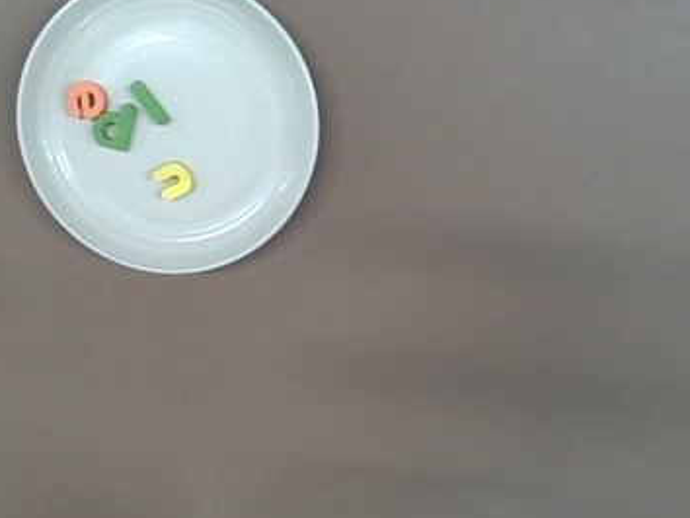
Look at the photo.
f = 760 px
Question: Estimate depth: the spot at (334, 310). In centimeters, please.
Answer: Roughly 57.0 cm.

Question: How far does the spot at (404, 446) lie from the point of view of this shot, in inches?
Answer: Roughly 24.0 in.

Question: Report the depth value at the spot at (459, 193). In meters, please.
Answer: Roughly 0.554 m.

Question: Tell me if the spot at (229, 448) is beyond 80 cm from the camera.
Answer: No.

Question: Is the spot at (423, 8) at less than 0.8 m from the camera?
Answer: Yes.

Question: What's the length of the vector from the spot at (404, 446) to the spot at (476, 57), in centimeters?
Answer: Roughly 30.2 cm.

